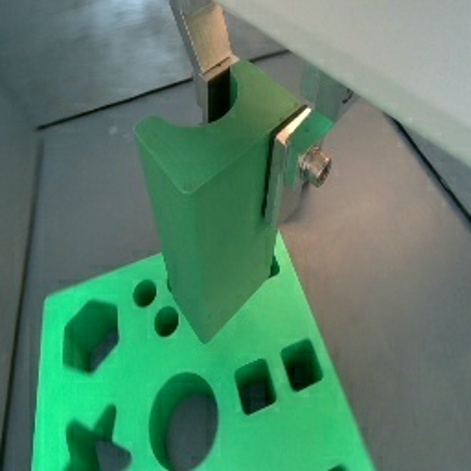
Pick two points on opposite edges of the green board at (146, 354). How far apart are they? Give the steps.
Real span ≈ 24.0 cm
Endpoints: (41, 354), (326, 354)
Apparent span = 326 − 41 = 285 px
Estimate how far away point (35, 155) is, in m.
0.45
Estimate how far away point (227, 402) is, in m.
0.22
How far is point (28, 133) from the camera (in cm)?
45.5
